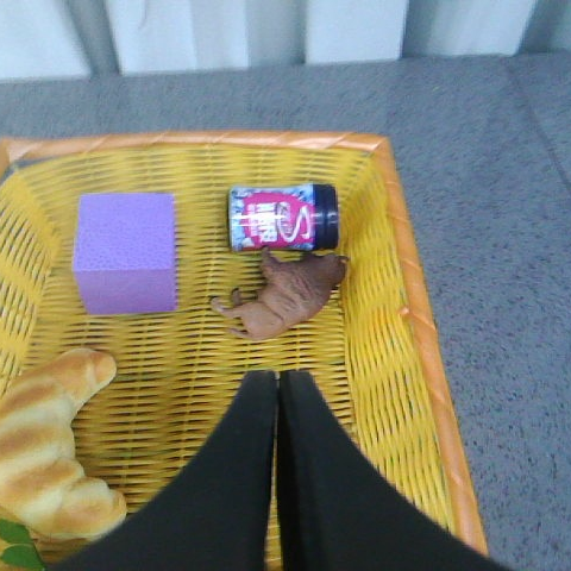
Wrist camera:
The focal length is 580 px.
### Determine whether the small jar at pixel (287,217) is narrower than 100 millimeters. Format: JSON
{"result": true}

### Determine whether the purple block at pixel (123,264) is narrower than 50 millimeters. Format: JSON
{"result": false}

### How long would the small jar at pixel (287,217) be if I held it up to a ruler? In mm, please. Format: JSON
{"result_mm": 77}

### Please tell me the depth of the small jar at pixel (287,217) as seen from the camera. In mm, please. Format: JSON
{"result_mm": 410}

### How far does the camera sit from the brown toy animal at pixel (297,290)? In mm, please. Format: JSON
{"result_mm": 388}

